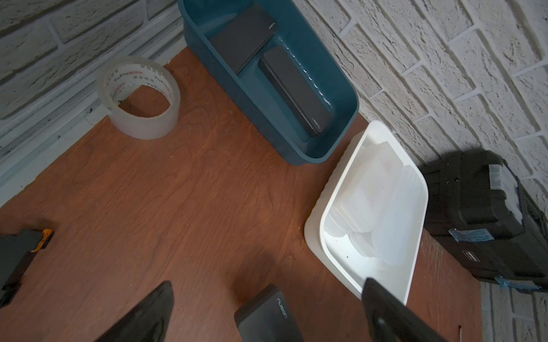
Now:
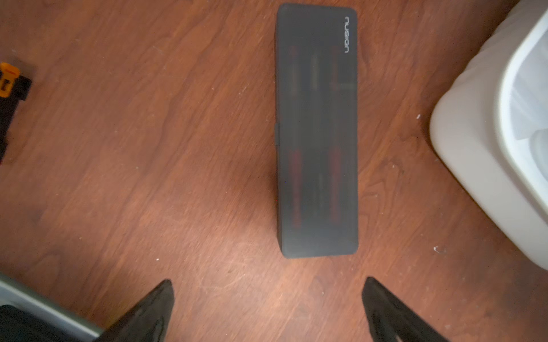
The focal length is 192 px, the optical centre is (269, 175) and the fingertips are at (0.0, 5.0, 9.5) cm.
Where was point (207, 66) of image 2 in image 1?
[184, 212]
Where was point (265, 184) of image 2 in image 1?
[219, 280]
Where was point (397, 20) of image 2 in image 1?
[284, 180]
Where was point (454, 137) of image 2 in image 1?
[312, 242]
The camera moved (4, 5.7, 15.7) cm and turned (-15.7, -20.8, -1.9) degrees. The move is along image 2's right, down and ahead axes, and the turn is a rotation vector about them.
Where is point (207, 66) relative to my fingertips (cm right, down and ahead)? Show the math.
In image 1: (184, 212)
Lens distortion: small, but non-square pixels can throw off triangulation
Depth by eye ≈ 17.9 cm
Right of the camera ≈ -5.8 cm
Down from the camera ≈ -9.6 cm
Offset = (right, down, depth) − fingertips = (-5.8, -9.6, 17.9) − (0.0, 5.0, 9.5) = (-5.8, -14.6, 8.4) cm
Is that point where the fingertips would close? no
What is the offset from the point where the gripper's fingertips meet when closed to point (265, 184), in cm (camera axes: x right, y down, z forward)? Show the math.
In image 1: (219, 280)
Lens distortion: small, but non-square pixels can throw off triangulation
Depth by eye ≈ 18.8 cm
Right of the camera = (x − centre x) × depth / focal length = (265 − 269) × 18.8 / 192 = -0.4 cm
Down from the camera = (y − centre y) × depth / focal length = (184 − 175) × 18.8 / 192 = 0.9 cm
Offset = (right, down, depth) − fingertips = (-0.4, 0.9, 18.8) − (0.0, 5.0, 9.5) = (-0.4, -4.1, 9.3) cm
Is that point where the fingertips would close? no
